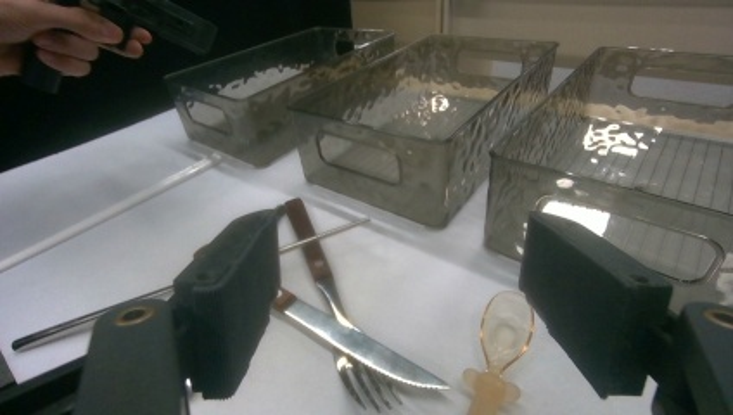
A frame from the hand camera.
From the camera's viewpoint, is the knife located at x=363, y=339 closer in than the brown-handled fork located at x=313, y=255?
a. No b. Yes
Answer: b
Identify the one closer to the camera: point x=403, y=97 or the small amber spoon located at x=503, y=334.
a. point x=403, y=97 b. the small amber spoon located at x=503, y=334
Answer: b
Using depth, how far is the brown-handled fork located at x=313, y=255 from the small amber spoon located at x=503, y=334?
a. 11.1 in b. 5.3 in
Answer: b
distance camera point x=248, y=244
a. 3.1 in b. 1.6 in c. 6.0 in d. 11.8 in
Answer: a
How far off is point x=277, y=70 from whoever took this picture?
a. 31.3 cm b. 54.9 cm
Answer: b
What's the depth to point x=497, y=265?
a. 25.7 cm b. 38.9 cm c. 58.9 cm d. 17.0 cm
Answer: a
